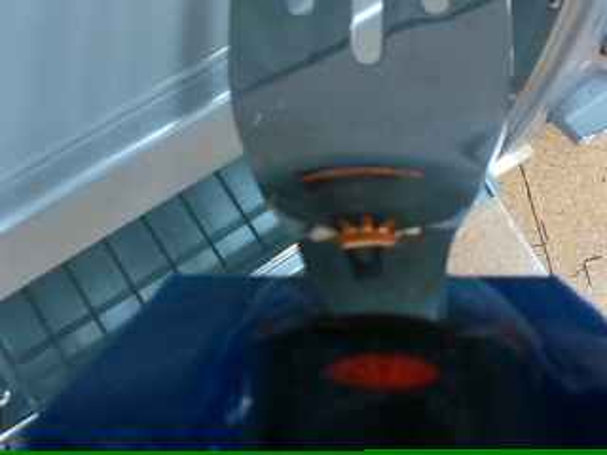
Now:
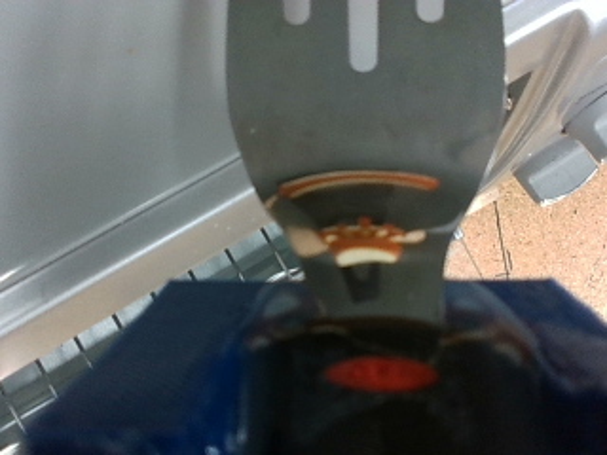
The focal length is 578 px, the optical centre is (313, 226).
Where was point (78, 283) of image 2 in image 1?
[168, 119]
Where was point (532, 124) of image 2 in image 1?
[576, 28]
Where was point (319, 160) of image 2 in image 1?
moved
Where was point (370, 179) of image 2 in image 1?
moved
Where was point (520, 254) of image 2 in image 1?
[554, 224]
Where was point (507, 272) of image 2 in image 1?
[543, 242]
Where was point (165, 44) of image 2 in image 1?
out of view
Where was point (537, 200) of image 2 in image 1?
[576, 138]
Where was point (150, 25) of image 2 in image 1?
out of view
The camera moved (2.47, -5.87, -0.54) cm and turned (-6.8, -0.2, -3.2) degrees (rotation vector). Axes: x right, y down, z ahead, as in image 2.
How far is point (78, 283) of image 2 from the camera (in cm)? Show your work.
Match in image 1: (168, 119)
Lens distortion: small
With the camera's turn undone = (168, 119) rotated by (6.8, 0.2, 3.2) degrees = (174, 38)
Shift in y = 38 − 283 = -245 px
Pixels from centre = 38 − 226 = -188 px
Depth = (focal length × move down − pixels from centre × move ahead) / shift = (578 × (-5.87) − (-188) × (-0.54)) / (-245) = (-3392.86 − 101.52) / (-245) = -3494.38 / (-245) = 14.3 cm
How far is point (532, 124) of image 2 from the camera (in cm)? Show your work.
Match in image 1: (576, 28)
Lens distortion: small
With the camera's turn undone = (576, 28) rotated by (6.8, 0.2, 3.2) degrees = (604, -36)
Shift in y = -36 − 124 = -160 px
Pixels from centre = -36 − 226 = -262 px
Depth = (focal length × move down − pixels from centre × move ahead) / shift = (578 × (-5.87) − (-262) × (-0.54)) / (-160) = (-3392.86 − 141.48) / (-160) = -3534.34 / (-160) = 22.1 cm
